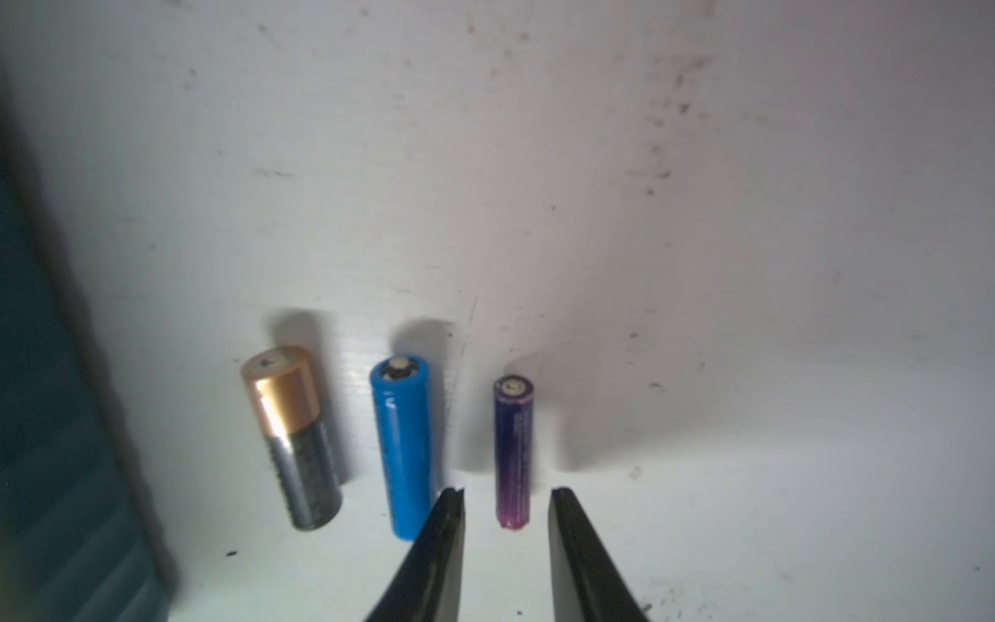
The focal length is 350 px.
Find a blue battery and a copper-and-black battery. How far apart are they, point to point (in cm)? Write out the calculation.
Blue battery: at (406, 448), depth ≈ 8.4 cm
Copper-and-black battery: at (294, 436), depth ≈ 8.4 cm
Gap across the image ≈ 2.7 cm
Depth gap = 8.4 - 8.4 = 0.0 cm
Total distance = sqrt(gap across the image^2 + depth gap^2) = sqrt(2.7^2 + 0.0^2) = 2.7 cm
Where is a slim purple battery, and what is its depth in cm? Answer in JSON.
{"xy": [513, 450], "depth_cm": 8.9}
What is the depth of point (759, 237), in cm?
7.6
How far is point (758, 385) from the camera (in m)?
0.090
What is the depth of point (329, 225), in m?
0.075
